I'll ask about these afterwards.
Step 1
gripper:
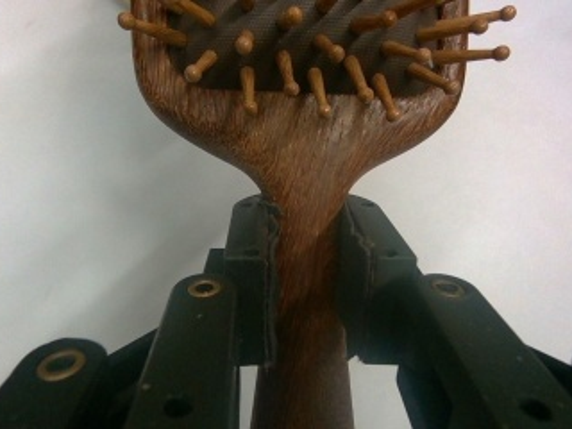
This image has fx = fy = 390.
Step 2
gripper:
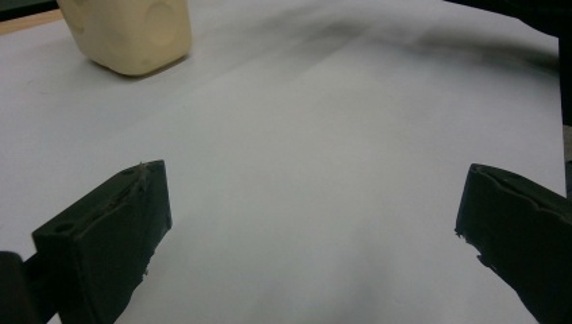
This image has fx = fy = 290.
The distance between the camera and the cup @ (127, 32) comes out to 0.228 m.
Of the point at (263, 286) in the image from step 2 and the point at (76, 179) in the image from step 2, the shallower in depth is the point at (263, 286) in the image from step 2.
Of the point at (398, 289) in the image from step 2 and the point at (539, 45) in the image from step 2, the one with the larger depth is the point at (539, 45) in the image from step 2.
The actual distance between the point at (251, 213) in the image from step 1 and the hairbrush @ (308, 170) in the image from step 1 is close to 0.016 m.
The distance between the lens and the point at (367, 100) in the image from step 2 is 0.263 m.
